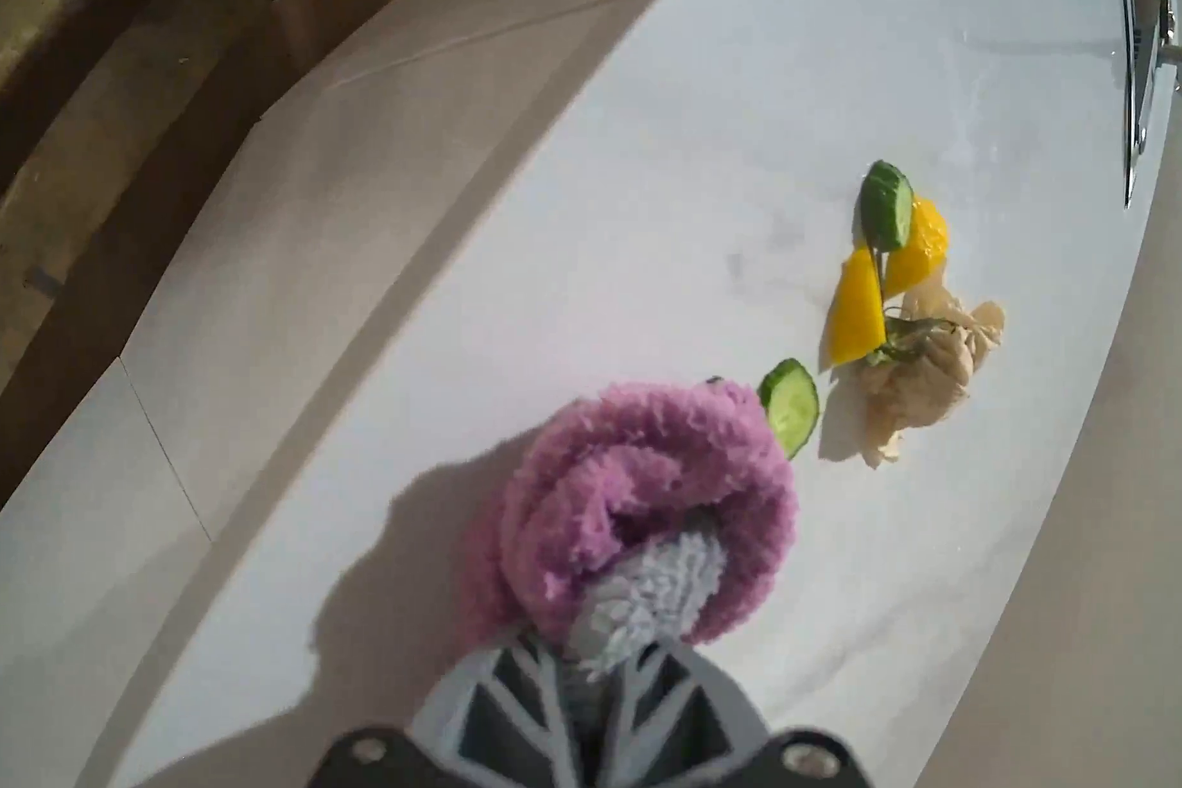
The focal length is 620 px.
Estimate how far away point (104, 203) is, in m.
0.599
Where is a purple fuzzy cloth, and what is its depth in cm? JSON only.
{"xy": [612, 474], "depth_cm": 10.0}
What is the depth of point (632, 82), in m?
0.112
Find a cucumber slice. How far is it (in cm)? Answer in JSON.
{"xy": [789, 395], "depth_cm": 18.0}
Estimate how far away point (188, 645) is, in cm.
8.8
